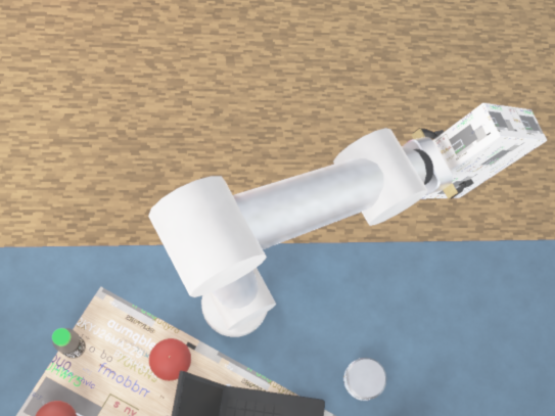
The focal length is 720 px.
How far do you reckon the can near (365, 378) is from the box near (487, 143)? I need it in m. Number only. 0.56
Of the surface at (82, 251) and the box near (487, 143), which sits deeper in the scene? surface at (82, 251)
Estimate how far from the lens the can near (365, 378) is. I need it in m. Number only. 1.46
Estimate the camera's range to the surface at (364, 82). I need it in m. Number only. 2.79
